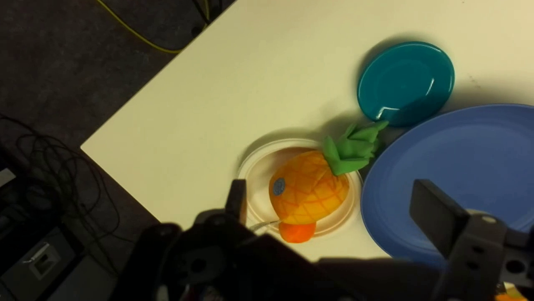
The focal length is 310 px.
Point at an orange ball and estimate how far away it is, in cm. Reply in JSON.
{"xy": [297, 233], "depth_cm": 42.6}
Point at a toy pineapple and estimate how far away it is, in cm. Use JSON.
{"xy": [308, 183], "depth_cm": 34.5}
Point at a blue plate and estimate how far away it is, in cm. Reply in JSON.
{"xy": [406, 80], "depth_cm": 33.6}
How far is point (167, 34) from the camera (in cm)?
122.7
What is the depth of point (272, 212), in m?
0.461
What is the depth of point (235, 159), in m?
0.432
